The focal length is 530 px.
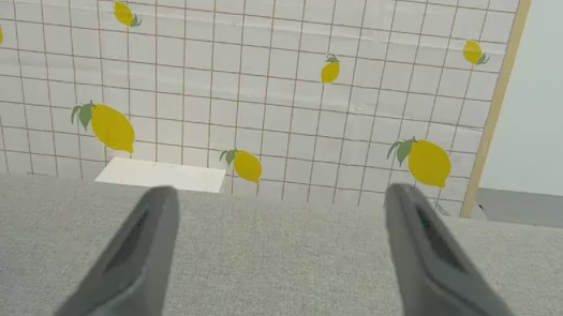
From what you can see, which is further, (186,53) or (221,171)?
(221,171)

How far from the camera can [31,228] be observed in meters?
0.378

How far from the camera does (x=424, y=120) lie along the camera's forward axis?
0.931 m

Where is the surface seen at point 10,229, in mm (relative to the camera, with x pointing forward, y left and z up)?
(372, 199, -52)

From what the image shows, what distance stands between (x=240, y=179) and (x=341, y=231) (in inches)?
22.86

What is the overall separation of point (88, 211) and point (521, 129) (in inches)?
37.52

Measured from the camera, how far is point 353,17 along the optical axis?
2.837ft

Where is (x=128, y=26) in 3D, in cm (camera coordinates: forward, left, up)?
(87.8, 26.1, 22.6)

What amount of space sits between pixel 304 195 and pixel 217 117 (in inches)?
8.81

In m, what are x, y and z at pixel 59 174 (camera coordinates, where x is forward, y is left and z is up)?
(1.000, 0.435, -0.030)

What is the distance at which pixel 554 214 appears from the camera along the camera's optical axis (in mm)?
1183

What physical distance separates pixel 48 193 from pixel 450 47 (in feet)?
2.250

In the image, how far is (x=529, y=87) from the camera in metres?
1.062

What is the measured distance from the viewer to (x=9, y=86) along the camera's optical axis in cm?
93.1

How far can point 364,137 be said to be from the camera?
3.113 ft

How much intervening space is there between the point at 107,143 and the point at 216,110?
0.721 feet

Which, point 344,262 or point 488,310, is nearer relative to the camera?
point 488,310

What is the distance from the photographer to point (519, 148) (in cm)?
111.9

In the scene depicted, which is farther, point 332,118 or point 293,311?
point 332,118

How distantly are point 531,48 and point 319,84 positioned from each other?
0.443 meters

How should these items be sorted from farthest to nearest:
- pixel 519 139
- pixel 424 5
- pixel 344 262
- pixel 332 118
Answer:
pixel 519 139 > pixel 332 118 > pixel 424 5 > pixel 344 262

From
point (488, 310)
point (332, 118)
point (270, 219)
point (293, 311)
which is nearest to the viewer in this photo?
point (488, 310)

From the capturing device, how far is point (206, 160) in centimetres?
97.9
